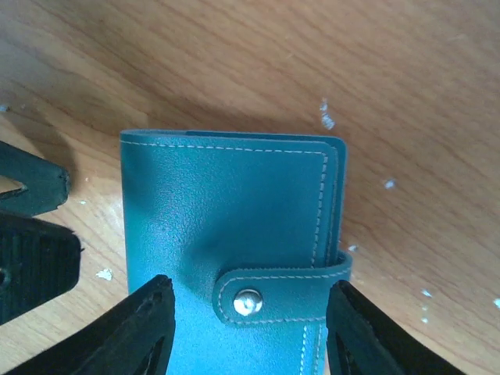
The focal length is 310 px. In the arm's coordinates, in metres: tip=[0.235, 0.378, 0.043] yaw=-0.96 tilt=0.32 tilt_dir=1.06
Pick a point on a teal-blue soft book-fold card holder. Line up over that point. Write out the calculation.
Teal-blue soft book-fold card holder: pixel (231, 212)
Where the gripper would land: (255, 285)
Gap right in the image: about -0.008 m
Gap up in the image: about 0.023 m
Image right, in the arm's axes = (cos(yaw), sin(yaw)) = (cos(-0.96), sin(-0.96)) = (0.574, -0.819)
Image up, in the arm's axes = (-sin(yaw), cos(yaw)) = (0.819, 0.574)
Move = gap right * image right + gap up * image up = -0.008 * (0.574, -0.819) + 0.023 * (0.819, 0.574) = (0.014, 0.020) m
Target = tip + move = (0.235, 0.378) + (0.014, 0.020) = (0.249, 0.398) m
Length of the move = sqrt(0.014^2 + 0.020^2) = 0.024 m
Already lined up (within 0.02 m)? 0.024 >= 0.02, so no
